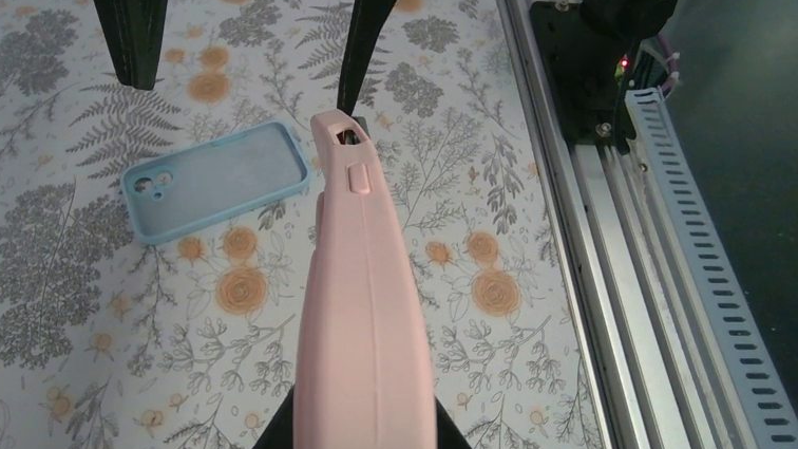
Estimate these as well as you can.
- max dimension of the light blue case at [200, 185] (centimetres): 15.4
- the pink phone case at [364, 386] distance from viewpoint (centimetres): 5.7
